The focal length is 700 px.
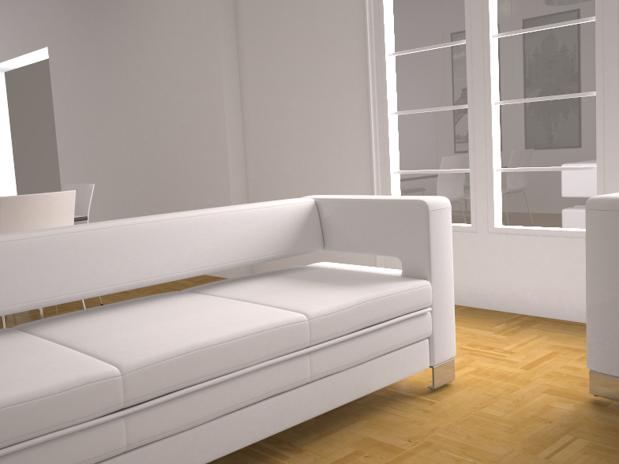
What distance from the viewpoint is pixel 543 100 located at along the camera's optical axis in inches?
164

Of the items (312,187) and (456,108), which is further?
(312,187)

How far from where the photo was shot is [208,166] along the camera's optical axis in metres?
6.14

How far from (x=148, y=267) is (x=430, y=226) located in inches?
46.7

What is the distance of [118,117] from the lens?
7.10m

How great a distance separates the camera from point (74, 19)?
749 centimetres

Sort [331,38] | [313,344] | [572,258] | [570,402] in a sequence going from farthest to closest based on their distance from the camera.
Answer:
[331,38], [572,258], [570,402], [313,344]

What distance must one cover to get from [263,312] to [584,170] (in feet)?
7.90

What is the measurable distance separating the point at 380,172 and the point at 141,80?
2915mm

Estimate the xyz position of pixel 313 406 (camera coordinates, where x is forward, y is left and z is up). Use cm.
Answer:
(254, -1, -63)

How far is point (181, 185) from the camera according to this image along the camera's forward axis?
21.2ft

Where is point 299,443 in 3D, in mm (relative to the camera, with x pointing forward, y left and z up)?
(2629, 38, -792)

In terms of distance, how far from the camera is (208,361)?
217 cm

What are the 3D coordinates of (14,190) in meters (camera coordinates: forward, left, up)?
(10.12, 4.35, 0.61)

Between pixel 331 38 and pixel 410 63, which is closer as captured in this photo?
pixel 410 63

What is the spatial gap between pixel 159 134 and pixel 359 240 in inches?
152

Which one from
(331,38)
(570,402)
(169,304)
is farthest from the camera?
(331,38)

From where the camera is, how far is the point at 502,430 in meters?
2.67

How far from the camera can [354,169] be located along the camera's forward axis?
518cm

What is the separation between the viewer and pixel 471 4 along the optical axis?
14.3ft

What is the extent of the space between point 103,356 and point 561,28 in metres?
3.23

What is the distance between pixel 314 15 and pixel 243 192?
5.34ft
